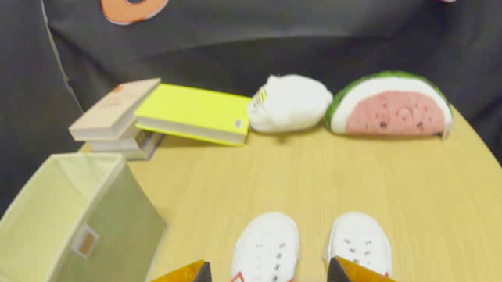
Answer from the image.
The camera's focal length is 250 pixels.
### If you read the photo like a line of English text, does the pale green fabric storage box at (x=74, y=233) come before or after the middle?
before

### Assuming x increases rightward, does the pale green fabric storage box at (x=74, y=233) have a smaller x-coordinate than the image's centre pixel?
yes

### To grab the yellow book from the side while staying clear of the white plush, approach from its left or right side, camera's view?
left

